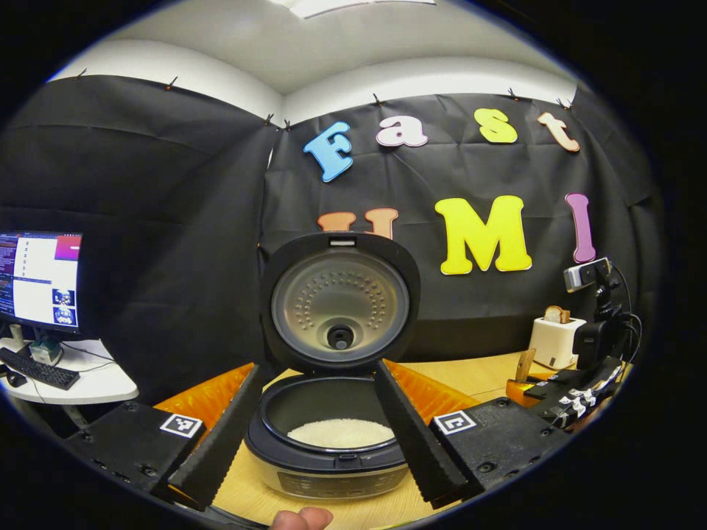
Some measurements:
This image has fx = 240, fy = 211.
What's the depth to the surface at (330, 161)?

~95.5 centimetres

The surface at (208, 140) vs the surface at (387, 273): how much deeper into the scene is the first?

~41.1 centimetres

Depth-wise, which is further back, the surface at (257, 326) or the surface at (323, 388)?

The surface at (257, 326)

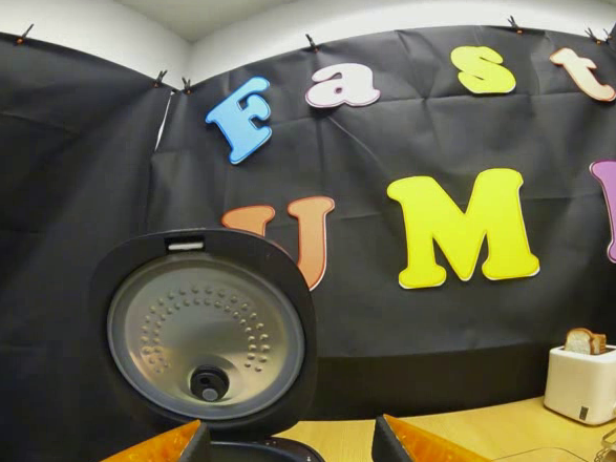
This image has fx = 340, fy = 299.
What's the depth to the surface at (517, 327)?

~59.3 centimetres

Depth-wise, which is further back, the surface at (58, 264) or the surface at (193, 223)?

The surface at (193, 223)

